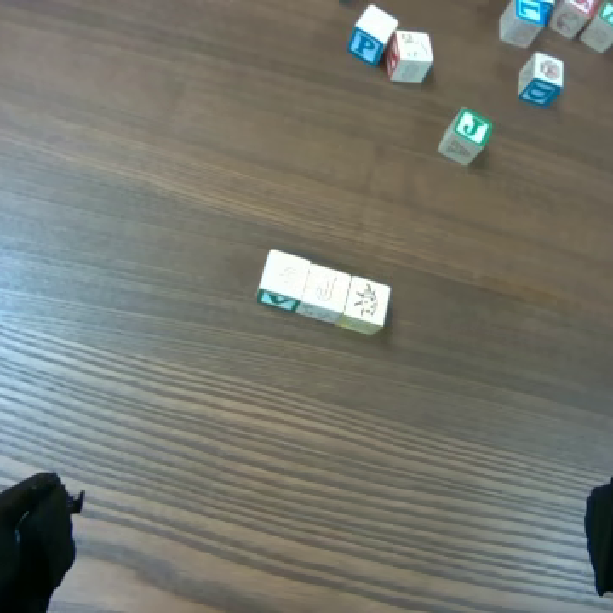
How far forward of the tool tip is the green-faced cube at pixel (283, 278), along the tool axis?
Around 278 mm.

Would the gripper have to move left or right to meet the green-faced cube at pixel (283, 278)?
Left.

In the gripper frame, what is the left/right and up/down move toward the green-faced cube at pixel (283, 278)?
40 mm left / 76 mm down.

